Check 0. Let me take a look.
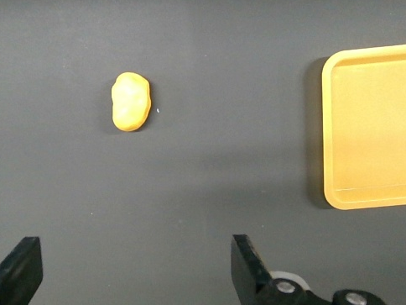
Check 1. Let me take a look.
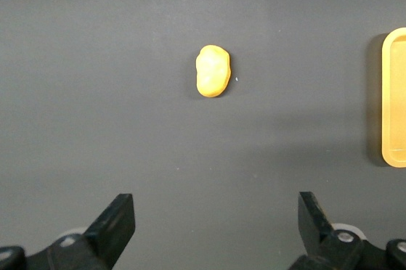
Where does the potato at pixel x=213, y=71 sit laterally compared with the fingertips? left by 0.028 meters
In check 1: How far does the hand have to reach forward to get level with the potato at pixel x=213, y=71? around 0.333 meters
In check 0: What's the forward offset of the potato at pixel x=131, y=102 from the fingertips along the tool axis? around 0.343 meters
